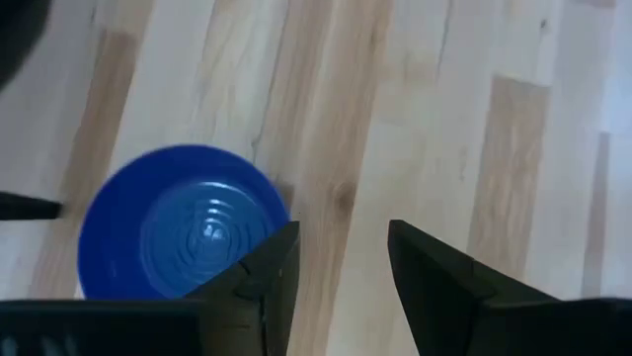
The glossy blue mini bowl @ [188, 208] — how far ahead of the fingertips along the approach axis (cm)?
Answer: About 10.3 cm along the axis.
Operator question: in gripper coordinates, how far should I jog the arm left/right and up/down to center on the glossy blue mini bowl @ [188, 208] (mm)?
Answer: The gripper should go 100 mm to the left and 37 mm down.
